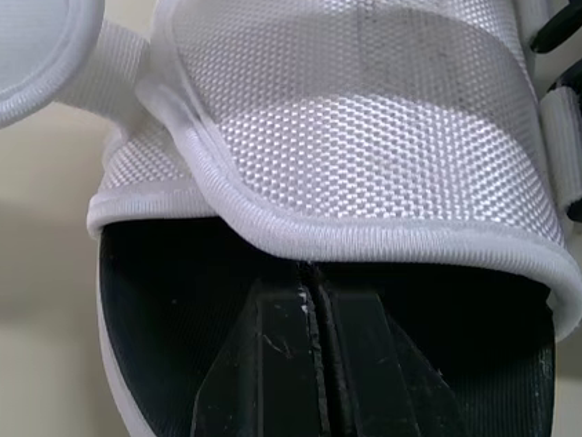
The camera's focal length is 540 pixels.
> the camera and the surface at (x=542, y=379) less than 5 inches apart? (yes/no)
yes
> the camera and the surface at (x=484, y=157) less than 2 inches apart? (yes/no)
no
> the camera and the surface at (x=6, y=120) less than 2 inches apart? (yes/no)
no
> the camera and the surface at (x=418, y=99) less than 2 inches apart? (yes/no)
no
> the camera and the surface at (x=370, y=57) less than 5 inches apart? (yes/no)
yes
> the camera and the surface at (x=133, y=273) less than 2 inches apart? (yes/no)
no
